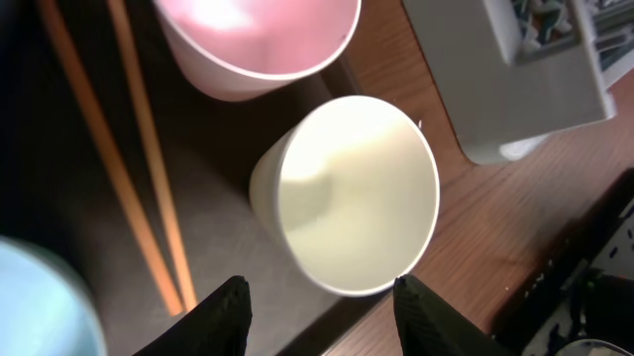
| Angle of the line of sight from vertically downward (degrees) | 24 |
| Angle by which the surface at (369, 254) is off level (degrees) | 83 |
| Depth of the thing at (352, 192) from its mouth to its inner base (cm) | 8.1 |
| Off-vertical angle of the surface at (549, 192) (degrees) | 90 |
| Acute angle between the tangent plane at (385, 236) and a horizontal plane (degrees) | 82 |
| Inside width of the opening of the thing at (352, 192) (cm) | 7.1 |
